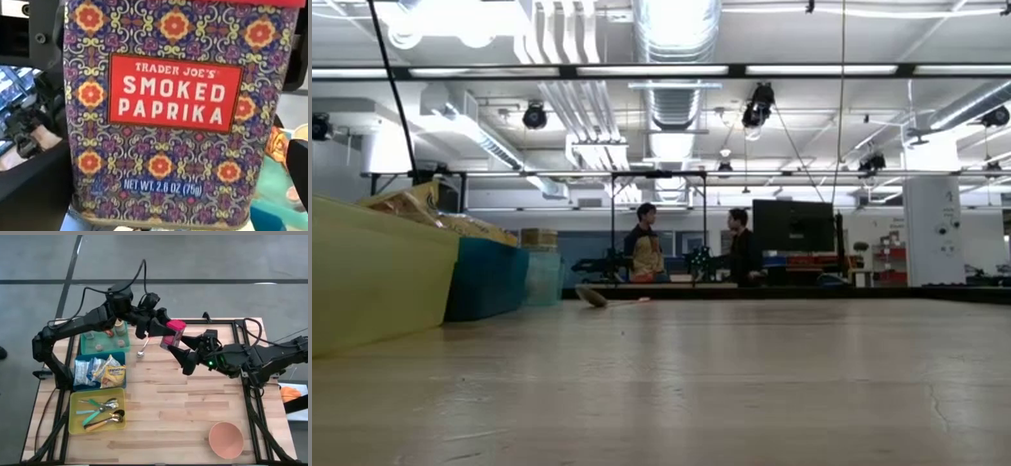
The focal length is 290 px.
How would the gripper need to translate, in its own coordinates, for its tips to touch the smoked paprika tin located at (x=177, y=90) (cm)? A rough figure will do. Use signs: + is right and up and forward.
(-1, +3, -2)
